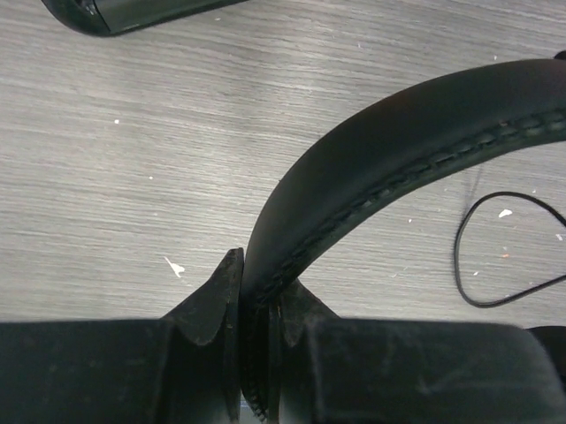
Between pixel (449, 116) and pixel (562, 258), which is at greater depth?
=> Pixel (562, 258)
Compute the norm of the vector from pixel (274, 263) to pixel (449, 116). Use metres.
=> 0.046m
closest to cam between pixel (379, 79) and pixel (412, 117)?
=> Pixel (412, 117)
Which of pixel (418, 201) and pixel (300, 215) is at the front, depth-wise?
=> Pixel (300, 215)
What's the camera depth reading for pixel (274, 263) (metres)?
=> 0.086m
